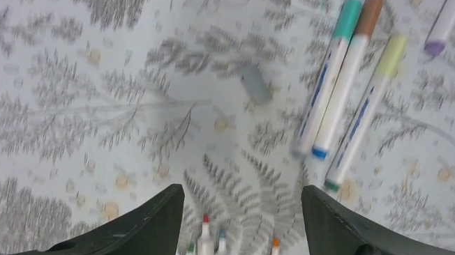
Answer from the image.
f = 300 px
Horizontally, the brown pen cap seen at [373, 3] is offset from the gripper to the right.
Projected onto the approach axis, the distance from the fingertips to the brown pen cap seen at [373, 3] comes to 13.9 cm.
